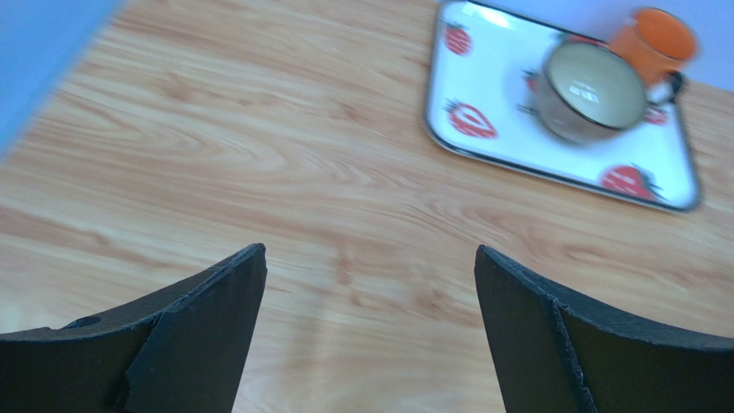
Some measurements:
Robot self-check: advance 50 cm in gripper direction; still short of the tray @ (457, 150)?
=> No.
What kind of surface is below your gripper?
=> A light wood-grain surface
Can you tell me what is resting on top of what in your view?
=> A grey, round-topped object and an orange cup-like object are on a white tray.
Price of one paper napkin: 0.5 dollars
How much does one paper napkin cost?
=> 0.5 dollars
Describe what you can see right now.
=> Two dark gripper fingers are held over a wood-grain surface, with a white strawberry-patterned tray holding a grey round object and an orange cup-like object near the top right.
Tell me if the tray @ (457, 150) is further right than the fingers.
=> Yes.
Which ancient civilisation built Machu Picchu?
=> The Inca civilisation built Machu Picchu in the 15th century.
